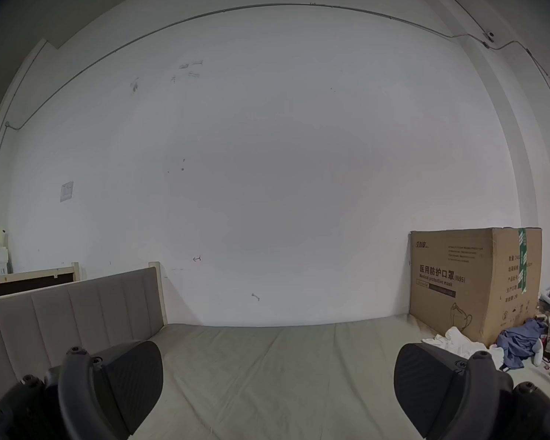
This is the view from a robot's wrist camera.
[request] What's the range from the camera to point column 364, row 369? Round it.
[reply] The depth is 56 centimetres.
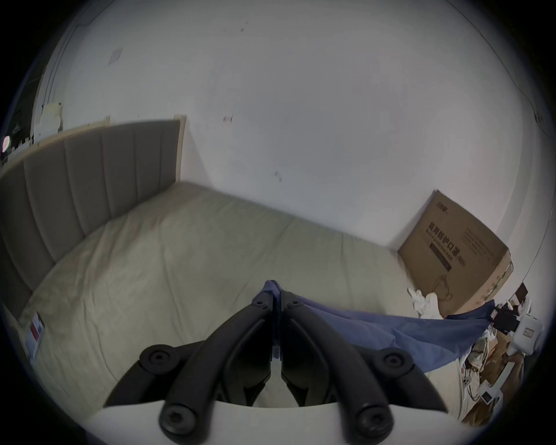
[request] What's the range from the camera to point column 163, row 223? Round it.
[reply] The depth is 52 centimetres.
